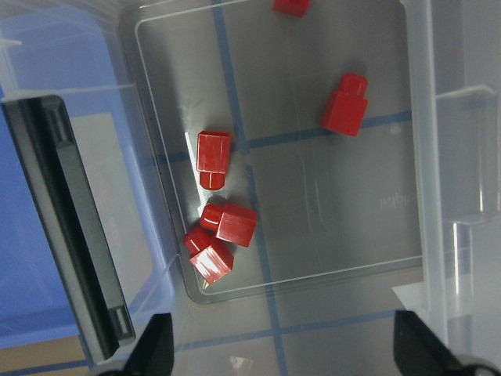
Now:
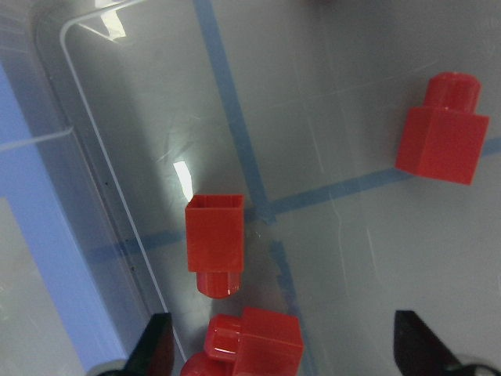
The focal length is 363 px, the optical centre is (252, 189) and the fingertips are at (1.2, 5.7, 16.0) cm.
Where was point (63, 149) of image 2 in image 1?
[130, 94]
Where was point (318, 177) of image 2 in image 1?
[276, 128]
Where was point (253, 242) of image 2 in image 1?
[234, 164]
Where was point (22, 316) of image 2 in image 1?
[113, 177]
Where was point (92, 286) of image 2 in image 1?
[140, 177]
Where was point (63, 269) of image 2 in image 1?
[129, 162]
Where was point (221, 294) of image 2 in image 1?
[212, 187]
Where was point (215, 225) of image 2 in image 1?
[213, 146]
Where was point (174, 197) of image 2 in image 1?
[189, 132]
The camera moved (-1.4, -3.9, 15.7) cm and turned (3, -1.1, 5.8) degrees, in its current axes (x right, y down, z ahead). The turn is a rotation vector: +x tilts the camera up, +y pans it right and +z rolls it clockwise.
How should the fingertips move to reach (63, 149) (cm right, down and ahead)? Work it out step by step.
Same point in image 1: (130, 94)
Lens distortion: small
With the camera's turn undone = (130, 94) rotated by (-3, 1.1, -5.8) degrees = (131, 127)
Disparity in x = 131 - 63 = 68 px
Pixels from centre = 131 - 252 = -121 px
Depth = (focal length * move right - pixels from centre * move ahead) / disparity = (363 * (-1.4) - (-121) * 15.7) / 68 = (-508.2 - (-1899.7)) / 68 = 1391.5 / 68 = 20.5 cm
Right of the camera = (x - centre x) * depth / focal length = (63 - 252) * 20.5 / 363 = -10.7 cm
Down from the camera = (y - centre y) * depth / focal length = (149 - 189) * 20.5 / 363 = -2.3 cm
From the fingertips = (right, down, depth) - fingertips = (-10.7, -2.3, 20.5) - (1.2, 5.7, 16.0) = (-11.9, -8.0, 4.5) cm
Between the fingers? no
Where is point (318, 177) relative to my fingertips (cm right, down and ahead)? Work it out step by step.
Same point in image 1: (276, 128)
Lens distortion: small
With the camera's turn undone = (276, 128) rotated by (-3, 1.1, -5.8) degrees = (277, 145)
Disparity in x = 277 - 318 = -41 px
Pixels from centre = 277 - 252 = 25 px
Depth = (focal length * move right - pixels from centre * move ahead) / disparity = (363 * (-1.4) - 25 * 15.7) / (-41) = (-508.2 - 392.5) / (-41) = -900.7 / (-41) = 22.0 cm
Right of the camera = (x - centre x) * depth / focal length = (318 - 252) * 22.0 / 363 = 4.0 cm
Down from the camera = (y - centre y) * depth / focal length = (177 - 189) * 22.0 / 363 = -0.7 cm
From the fingertips = (right, down, depth) - fingertips = (4.0, -0.7, 22.0) - (1.2, 5.7, 16.0) = (2.8, -6.4, 6.0) cm
Between the fingers? no
